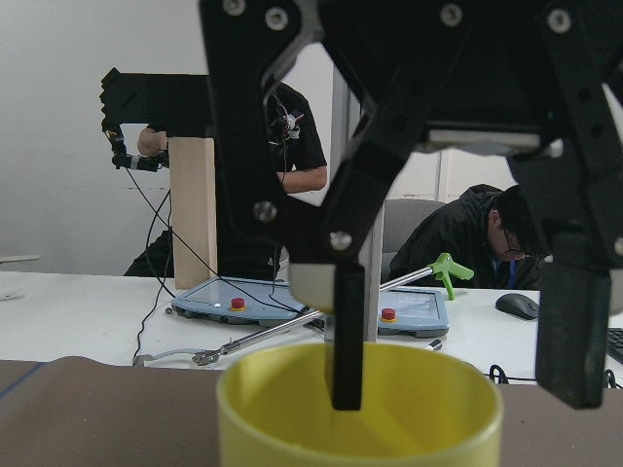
Verify: point (513, 419) has smaller depth from the camera than point (91, 181). Yes or no? Answer: yes
Find which of point (429, 237) and point (79, 168) lies farther from the camera. Answer: point (79, 168)
Is it the case that point (225, 89) lies farther from the camera than point (256, 284)? Yes or no? Answer: no
I want to know how far point (478, 58) is from point (79, 168). Answer: approx. 268.0 centimetres
Taking depth into account, what's the distance between point (429, 237) and point (91, 181)? Answer: approx. 188.8 centimetres
What depth would a depth sensor at the camera report for point (478, 58)? Answer: approx. 12.0 centimetres
How far off is point (513, 419) from point (225, 89)? Answer: approx. 50.1 centimetres
